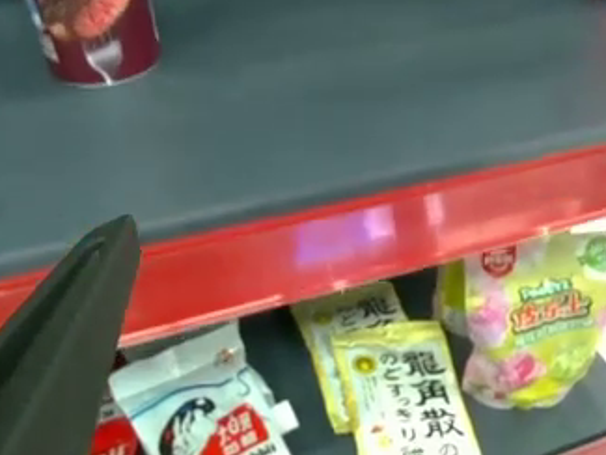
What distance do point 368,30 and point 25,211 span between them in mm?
247

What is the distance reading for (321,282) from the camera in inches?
11.15

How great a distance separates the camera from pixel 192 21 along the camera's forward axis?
43.1 centimetres

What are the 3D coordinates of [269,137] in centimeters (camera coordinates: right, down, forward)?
(-1.6, -4.5, 31.6)

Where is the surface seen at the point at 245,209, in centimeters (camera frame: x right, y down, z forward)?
(-2.5, -0.7, 27.1)

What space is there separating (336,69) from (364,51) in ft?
0.097

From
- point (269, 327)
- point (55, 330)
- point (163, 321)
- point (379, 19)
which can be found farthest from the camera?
point (269, 327)

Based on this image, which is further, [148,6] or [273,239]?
[148,6]

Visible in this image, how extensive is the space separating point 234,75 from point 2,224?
159mm

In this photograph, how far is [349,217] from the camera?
0.278 meters

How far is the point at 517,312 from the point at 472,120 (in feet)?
1.061

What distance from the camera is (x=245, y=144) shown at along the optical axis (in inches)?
12.23

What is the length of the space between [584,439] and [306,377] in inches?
12.16

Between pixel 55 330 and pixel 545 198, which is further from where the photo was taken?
pixel 545 198

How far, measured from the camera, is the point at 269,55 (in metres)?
0.389

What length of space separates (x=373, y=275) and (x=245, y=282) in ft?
0.203

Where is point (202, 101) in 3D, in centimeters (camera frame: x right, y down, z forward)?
(-5.5, -6.9, 34.6)

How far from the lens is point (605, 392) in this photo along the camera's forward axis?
66.5cm

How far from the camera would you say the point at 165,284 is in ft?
0.855

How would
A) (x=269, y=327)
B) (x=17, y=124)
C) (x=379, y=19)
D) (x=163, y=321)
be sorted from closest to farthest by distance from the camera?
(x=163, y=321), (x=17, y=124), (x=379, y=19), (x=269, y=327)

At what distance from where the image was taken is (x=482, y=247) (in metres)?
0.302

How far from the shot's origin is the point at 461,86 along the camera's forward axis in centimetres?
34.9

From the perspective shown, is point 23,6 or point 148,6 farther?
point 23,6
